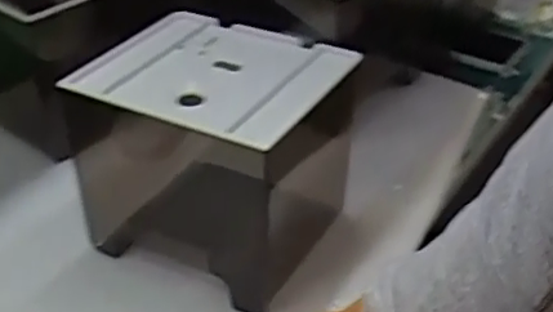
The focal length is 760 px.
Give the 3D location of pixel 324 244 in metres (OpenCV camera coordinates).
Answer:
(0.036, 0.067, 0.580)

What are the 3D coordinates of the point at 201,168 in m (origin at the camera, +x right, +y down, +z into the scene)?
(-0.062, 0.010, 0.629)

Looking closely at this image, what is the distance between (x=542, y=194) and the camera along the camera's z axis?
30.0 cm

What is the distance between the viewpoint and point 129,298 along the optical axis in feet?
1.723

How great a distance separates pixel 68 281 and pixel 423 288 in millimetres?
287

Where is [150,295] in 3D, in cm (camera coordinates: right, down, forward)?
(-8.7, 9.7, 52.7)

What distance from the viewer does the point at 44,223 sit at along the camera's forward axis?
613 mm

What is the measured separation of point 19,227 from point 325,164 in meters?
0.286

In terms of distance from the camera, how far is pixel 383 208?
62.0 centimetres

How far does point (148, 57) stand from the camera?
1.787 feet

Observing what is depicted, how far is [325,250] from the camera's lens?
1.894 ft

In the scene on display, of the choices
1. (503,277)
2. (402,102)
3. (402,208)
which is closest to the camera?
(503,277)

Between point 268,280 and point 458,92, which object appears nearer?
point 268,280

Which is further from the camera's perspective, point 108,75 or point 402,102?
point 402,102

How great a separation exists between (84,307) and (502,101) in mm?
491

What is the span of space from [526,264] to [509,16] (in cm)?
77.2

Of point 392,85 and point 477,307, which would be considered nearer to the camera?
point 477,307

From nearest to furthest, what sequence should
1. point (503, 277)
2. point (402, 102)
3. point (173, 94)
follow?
point (503, 277), point (173, 94), point (402, 102)

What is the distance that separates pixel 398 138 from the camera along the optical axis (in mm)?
692

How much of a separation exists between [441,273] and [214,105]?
0.206 m

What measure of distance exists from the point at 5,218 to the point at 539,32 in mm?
670

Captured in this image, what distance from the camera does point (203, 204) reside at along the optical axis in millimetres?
617

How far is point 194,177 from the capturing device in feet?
2.070
